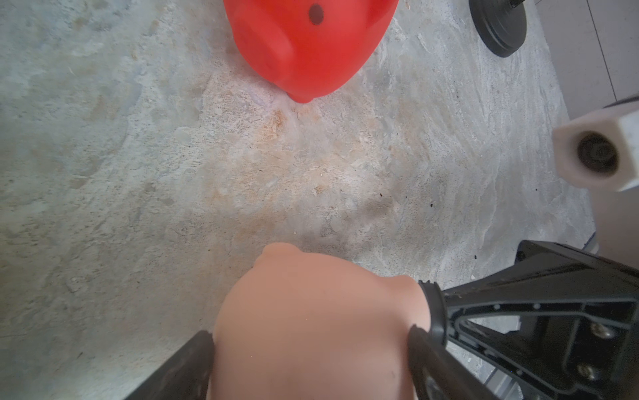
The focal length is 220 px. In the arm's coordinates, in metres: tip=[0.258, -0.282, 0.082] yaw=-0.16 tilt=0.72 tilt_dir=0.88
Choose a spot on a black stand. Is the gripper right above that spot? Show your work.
Black stand: at (498, 15)
Where the gripper would land: (311, 335)
Offset right in the picture ≈ 0.307 m
Offset up in the picture ≈ 0.324 m
Picture right, in the arm's axes = (cos(yaw), sin(yaw)) = (cos(-0.16), sin(-0.16)) = (0.987, -0.159)
Picture up, in the arm's axes = (-sin(yaw), cos(yaw)) = (0.159, 0.987)
Move = offset right · picture right + offset up · picture up = 0.307 · (0.987, -0.159) + 0.324 · (0.159, 0.987) = (0.355, 0.271) m
Goal = tip + move = (0.258, -0.282) + (0.355, 0.271) = (0.613, -0.011) m
Distance to move = √(0.355² + 0.271²) = 0.447 m
Lined up (within 0.02 m)? 0.447 ≥ 0.02, so no
